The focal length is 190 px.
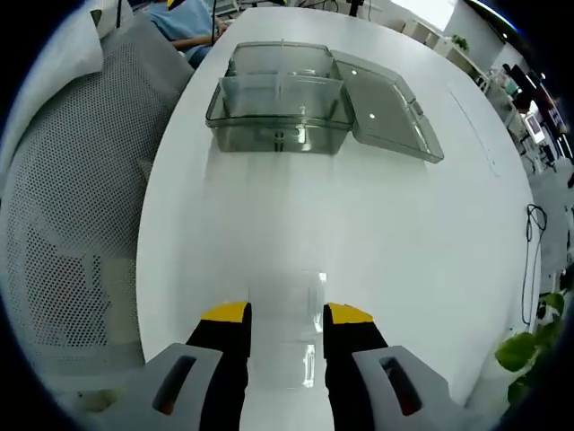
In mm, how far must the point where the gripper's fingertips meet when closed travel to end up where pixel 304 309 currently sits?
14

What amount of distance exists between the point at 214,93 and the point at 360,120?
133 mm

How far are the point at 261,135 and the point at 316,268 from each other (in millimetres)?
112

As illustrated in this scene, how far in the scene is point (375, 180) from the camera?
166 millimetres

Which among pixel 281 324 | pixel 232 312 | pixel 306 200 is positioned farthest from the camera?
pixel 306 200

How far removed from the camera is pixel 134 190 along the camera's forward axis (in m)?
0.15

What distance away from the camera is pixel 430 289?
0.14m

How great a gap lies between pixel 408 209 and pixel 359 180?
6.0cm

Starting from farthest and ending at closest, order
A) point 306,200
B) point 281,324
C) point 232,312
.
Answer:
point 306,200
point 281,324
point 232,312

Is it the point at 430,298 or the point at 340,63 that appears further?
the point at 340,63

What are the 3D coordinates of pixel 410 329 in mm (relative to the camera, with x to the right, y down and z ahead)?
(116, 104, 130)

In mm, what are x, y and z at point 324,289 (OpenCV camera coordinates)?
(28, 54, 138)

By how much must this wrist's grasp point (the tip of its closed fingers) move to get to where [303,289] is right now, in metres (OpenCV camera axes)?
(0.008, -0.008, 0.012)

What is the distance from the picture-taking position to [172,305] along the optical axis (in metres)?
0.13

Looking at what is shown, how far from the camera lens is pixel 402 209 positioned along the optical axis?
16.0 cm

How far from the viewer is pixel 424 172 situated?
175 millimetres

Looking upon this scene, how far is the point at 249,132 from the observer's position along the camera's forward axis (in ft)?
0.43

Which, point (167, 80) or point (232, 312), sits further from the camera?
point (167, 80)

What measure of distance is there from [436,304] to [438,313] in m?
0.01

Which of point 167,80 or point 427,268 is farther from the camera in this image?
point 167,80

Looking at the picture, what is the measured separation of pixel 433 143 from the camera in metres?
0.15

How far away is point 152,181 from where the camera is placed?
154 mm

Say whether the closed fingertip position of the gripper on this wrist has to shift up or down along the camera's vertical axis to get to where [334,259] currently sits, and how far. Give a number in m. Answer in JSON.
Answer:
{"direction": "up", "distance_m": 0.031}

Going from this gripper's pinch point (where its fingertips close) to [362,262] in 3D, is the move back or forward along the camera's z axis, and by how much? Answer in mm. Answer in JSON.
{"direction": "forward", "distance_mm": 20}

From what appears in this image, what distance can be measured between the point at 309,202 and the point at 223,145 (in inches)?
3.55

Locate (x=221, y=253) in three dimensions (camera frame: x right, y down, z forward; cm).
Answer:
(-5.2, 2.7, 14.2)

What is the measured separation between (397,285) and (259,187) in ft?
0.49
